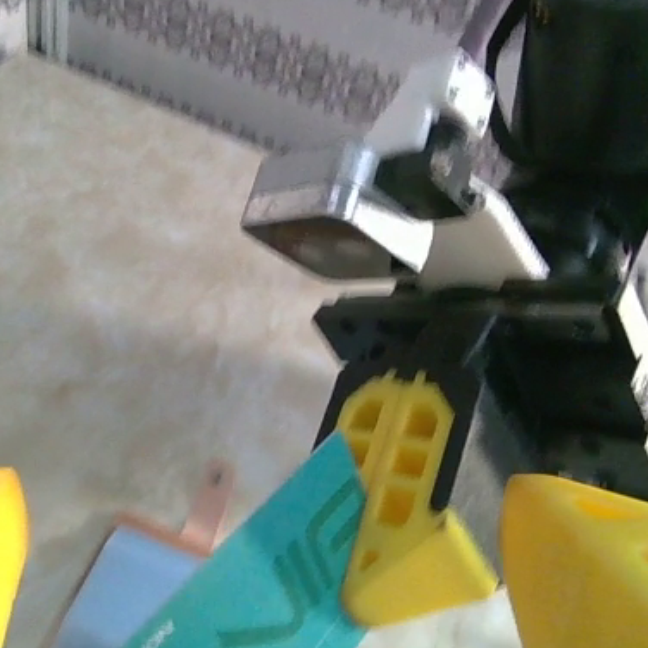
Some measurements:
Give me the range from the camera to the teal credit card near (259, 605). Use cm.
15.7
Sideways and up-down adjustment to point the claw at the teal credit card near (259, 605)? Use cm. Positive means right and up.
-0.1, -6.9
